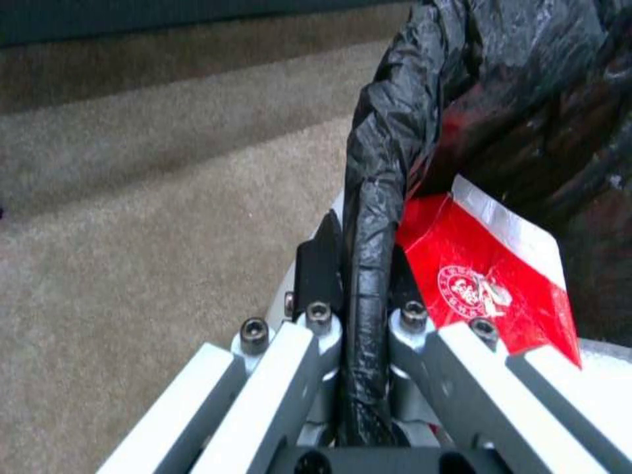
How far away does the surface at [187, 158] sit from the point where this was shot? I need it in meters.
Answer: From the viewpoint of this photo, the surface at [187, 158] is 0.478 m away.
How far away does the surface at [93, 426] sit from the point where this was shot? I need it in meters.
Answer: From the viewpoint of this photo, the surface at [93, 426] is 0.338 m away.
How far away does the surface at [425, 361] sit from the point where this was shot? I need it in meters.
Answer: From the viewpoint of this photo, the surface at [425, 361] is 0.091 m away.
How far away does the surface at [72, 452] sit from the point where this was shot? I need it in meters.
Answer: From the viewpoint of this photo, the surface at [72, 452] is 0.325 m away.
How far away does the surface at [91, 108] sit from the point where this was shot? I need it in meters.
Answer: From the viewpoint of this photo, the surface at [91, 108] is 0.463 m away.
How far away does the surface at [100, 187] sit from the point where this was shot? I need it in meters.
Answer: From the viewpoint of this photo, the surface at [100, 187] is 0.428 m away.
